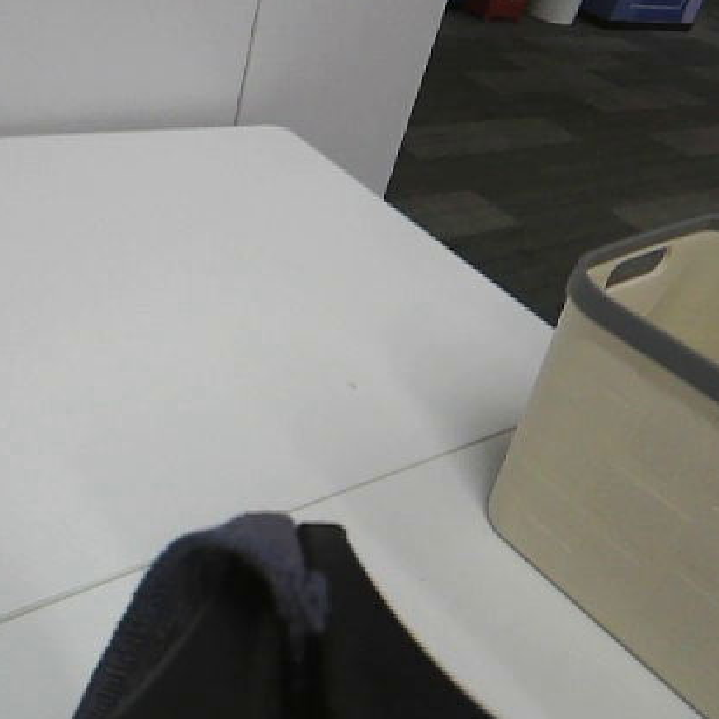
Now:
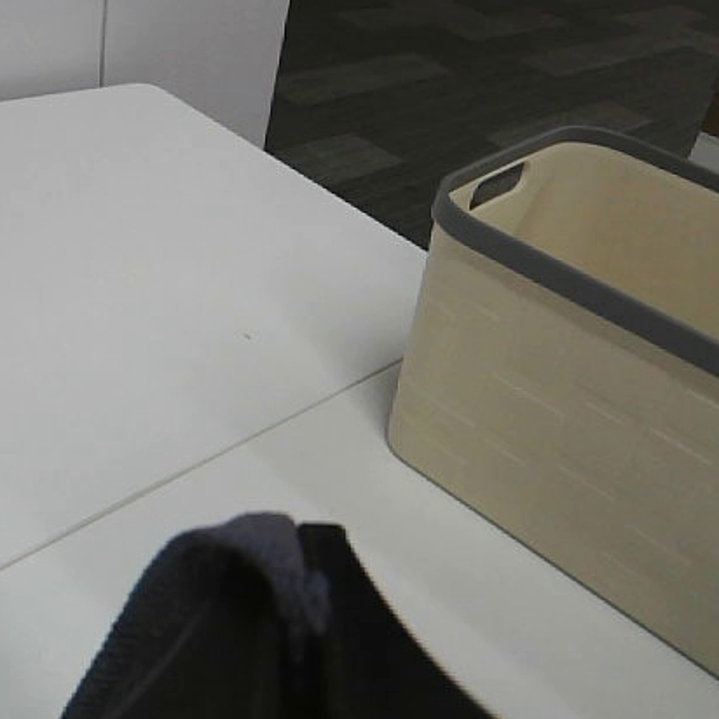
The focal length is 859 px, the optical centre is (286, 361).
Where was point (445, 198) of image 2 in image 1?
[583, 275]
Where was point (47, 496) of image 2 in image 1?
[140, 522]
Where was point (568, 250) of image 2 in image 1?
[701, 340]
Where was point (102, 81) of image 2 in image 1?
[237, 120]
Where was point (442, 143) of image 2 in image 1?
[562, 211]
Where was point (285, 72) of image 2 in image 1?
[410, 125]
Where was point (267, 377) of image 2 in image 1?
[369, 431]
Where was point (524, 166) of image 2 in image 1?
[666, 251]
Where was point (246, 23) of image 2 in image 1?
[384, 76]
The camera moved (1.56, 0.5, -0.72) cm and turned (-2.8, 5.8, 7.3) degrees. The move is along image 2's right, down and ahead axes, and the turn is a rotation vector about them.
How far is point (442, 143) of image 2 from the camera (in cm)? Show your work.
Same point in image 1: (562, 211)
Lens distortion: small
With the camera's turn undone = (562, 211) rotated by (2.8, -5.8, -7.3) degrees = (448, 144)
Shift in x = 448 - 442 = 6 px, too small to triangulate
Estimated depth ≈ 297.9 cm
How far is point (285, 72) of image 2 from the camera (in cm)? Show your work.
Same point in image 1: (410, 125)
Lens distortion: small
With the camera's turn undone = (410, 125) rotated by (2.8, -5.8, -7.3) degrees = (290, 73)
Shift in x = 290 - 285 = 5 px, too small to triangulate
Estimated depth ≈ 329.2 cm
